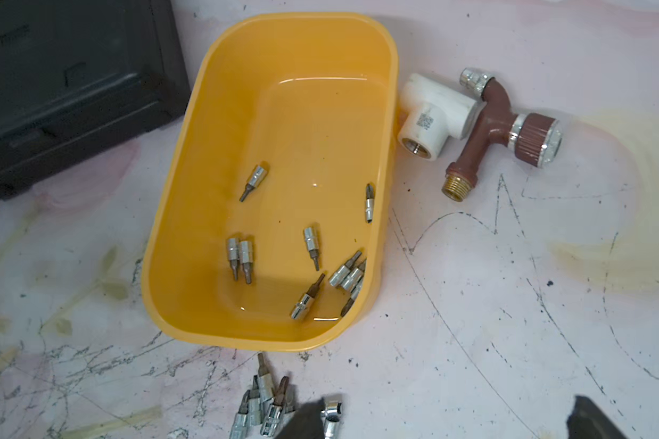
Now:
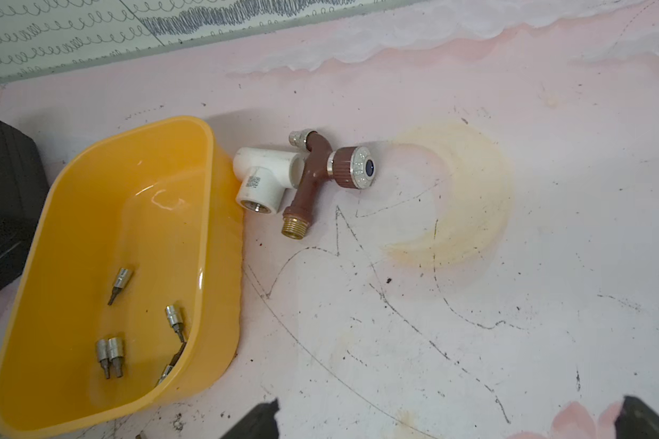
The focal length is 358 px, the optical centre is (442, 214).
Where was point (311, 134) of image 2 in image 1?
[490, 82]
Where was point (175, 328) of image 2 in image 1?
[312, 253]
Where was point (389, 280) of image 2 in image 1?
[550, 282]
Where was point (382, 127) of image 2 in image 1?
[568, 96]
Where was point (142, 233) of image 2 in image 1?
[279, 131]
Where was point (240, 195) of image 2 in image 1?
[407, 132]
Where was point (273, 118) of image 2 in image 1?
[438, 41]
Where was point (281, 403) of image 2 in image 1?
[414, 373]
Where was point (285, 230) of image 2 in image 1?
[446, 188]
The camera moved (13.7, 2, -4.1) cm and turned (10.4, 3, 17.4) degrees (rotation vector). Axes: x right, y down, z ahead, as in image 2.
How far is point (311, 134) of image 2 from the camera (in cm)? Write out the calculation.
Match in image 1: (490, 82)
Lens distortion: small, but non-square pixels can throw off triangulation
Depth ≈ 37.1 cm
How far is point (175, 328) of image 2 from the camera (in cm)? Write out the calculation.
Match in image 1: (312, 253)
Lens distortion: small, but non-square pixels can throw off triangulation
Depth ≈ 31.7 cm
